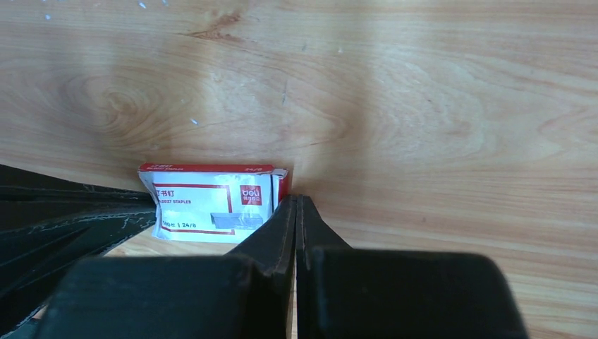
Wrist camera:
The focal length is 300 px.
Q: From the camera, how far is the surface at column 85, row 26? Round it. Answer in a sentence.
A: The surface at column 85, row 26 sits about 14 cm away.
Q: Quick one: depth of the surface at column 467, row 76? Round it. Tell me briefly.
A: Depth: 12 cm.
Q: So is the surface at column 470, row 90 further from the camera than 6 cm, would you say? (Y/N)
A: Y.
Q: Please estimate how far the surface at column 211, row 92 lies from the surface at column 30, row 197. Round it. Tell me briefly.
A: Around 8 cm, point to point.
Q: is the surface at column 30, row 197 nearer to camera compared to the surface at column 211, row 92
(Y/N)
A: Y.
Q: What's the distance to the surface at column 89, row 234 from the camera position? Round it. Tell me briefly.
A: Estimated at 13 cm.
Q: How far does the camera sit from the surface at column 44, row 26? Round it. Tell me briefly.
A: Maybe 14 cm.
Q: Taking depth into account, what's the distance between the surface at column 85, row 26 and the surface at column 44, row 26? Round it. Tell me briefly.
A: approx 2 cm
